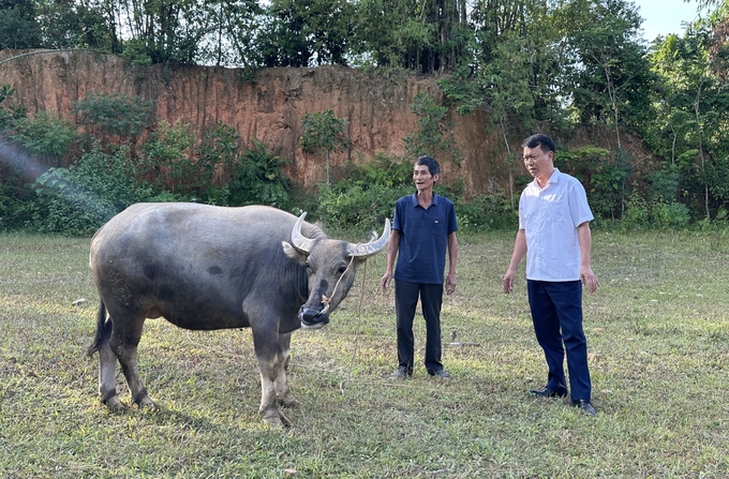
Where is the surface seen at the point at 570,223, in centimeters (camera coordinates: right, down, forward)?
(157, -12, 469)

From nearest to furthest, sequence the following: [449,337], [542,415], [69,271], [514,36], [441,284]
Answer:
1. [542,415]
2. [441,284]
3. [449,337]
4. [69,271]
5. [514,36]

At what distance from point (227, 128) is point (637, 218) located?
11280 mm

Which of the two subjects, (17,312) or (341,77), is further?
(341,77)

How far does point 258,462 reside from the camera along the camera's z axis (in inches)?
143

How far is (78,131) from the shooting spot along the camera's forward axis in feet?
53.5

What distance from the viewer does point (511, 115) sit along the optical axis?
679 inches

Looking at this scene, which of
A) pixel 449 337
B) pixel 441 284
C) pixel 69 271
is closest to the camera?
pixel 441 284

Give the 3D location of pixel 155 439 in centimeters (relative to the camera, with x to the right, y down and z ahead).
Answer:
(-131, 126, 388)

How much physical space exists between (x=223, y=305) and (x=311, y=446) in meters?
1.23

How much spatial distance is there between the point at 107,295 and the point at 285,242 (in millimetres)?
1364

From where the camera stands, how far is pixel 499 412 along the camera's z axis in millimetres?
4531

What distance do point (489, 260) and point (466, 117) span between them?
704 cm

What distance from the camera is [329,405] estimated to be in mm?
4609

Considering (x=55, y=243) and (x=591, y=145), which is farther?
(x=591, y=145)

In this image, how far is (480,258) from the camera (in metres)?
11.8

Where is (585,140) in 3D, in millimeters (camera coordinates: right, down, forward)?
(6542, -2915, 18250)

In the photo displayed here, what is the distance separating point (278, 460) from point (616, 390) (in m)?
2.87

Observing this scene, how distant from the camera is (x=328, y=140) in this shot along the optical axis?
16.5 m

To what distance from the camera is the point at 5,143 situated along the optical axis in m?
15.2

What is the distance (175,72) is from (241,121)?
89.4 inches

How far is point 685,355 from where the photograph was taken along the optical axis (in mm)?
5922

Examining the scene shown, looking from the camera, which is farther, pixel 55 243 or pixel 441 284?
pixel 55 243
